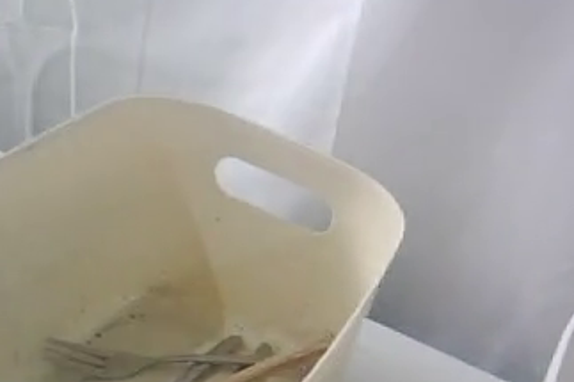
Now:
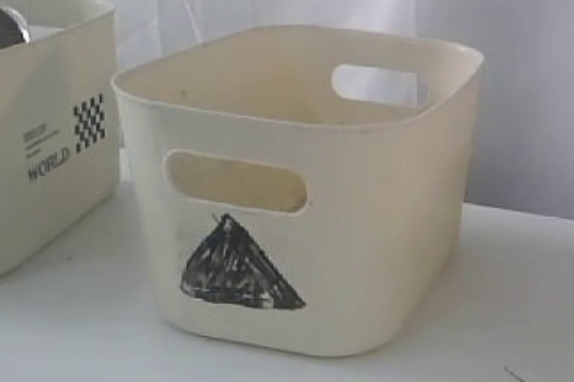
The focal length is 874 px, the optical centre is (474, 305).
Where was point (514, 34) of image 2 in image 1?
[459, 142]
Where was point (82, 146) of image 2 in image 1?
out of view
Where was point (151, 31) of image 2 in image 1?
[11, 1]
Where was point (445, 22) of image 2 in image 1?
[380, 104]
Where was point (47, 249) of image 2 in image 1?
out of view
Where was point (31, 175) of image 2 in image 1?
out of view
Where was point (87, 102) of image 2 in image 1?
out of view
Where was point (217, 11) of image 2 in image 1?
[99, 4]
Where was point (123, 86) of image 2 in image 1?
out of view
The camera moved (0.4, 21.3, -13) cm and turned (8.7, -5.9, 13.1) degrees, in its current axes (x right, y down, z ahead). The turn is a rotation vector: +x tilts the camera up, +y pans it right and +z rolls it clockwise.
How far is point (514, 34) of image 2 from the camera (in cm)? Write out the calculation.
Match in image 1: (459, 142)
Lens distortion: small
Without the rotation = (459, 142) rotated by (-8.7, 5.9, -13.1) degrees = (527, 273)
Disparity in y = 273 - 34 = 239 px
Pixels from centre = 273 - 305 = -32 px
Depth = (focal length * move down - pixels from centre * move ahead) / disparity = (874 * 21.3 - (-32) * (-13)) / 239 = (18616.2 - 416) / 239 = 18200.2 / 239 = 76.2 cm
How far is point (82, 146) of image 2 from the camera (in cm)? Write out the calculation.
Match in image 1: out of view, so can't triangulate
Depth by eye: about 67.4 cm
